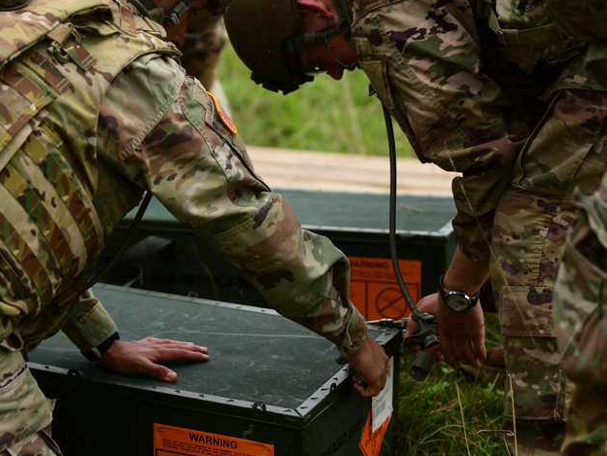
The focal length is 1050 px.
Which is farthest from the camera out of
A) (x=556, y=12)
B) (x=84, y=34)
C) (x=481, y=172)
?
(x=481, y=172)

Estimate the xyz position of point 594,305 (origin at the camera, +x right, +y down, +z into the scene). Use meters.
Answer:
(0.50, 0.13, 1.85)

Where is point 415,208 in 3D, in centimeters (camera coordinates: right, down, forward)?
(41, -7, 393)

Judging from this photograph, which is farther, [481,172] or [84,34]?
[481,172]

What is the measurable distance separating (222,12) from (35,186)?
0.87 m

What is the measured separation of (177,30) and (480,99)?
79 cm

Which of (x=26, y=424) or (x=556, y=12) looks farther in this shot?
(x=26, y=424)

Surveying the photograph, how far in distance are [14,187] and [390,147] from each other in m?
1.22

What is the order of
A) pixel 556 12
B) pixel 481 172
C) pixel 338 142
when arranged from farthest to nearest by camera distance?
pixel 338 142
pixel 481 172
pixel 556 12

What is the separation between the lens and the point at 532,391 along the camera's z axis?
2581mm

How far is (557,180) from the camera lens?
2.57 meters

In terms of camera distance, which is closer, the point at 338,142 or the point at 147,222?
the point at 147,222

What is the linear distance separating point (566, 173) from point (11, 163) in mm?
1304

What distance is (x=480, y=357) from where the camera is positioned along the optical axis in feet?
10.1

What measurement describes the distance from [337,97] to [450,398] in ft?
12.6

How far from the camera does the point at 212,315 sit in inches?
125

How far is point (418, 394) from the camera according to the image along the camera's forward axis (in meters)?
3.30

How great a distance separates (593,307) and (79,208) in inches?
43.4

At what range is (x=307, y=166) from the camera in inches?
203

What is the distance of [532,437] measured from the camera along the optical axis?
2.62 meters

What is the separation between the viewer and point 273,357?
286 centimetres

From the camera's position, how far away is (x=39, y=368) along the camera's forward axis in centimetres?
270

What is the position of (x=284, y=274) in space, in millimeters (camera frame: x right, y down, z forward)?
(-46, 109, 2446)
